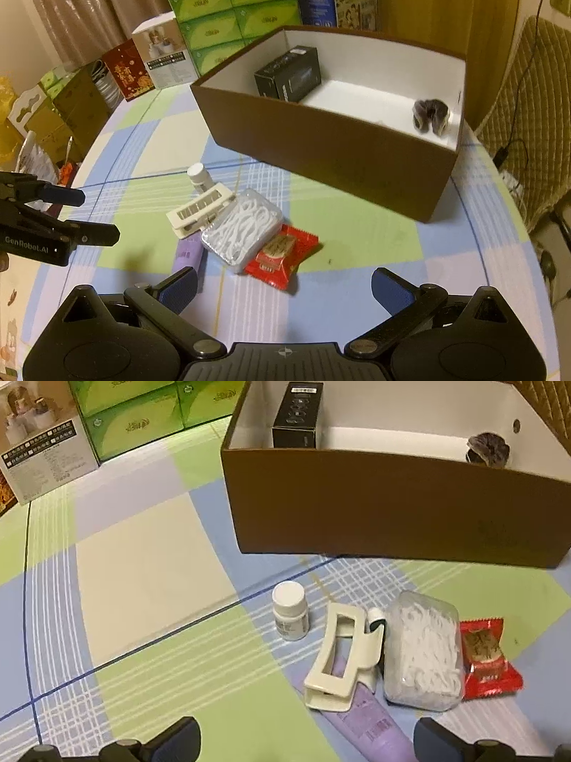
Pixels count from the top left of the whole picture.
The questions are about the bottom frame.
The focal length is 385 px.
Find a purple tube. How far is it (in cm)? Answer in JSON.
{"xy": [375, 734], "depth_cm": 24.3}
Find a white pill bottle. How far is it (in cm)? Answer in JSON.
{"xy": [290, 610], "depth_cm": 28.1}
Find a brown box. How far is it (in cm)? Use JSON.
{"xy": [409, 507], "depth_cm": 29.9}
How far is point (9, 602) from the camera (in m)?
0.33
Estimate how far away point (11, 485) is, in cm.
37.9
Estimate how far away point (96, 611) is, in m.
0.33
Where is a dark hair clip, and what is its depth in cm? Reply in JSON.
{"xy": [488, 450], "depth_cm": 40.7}
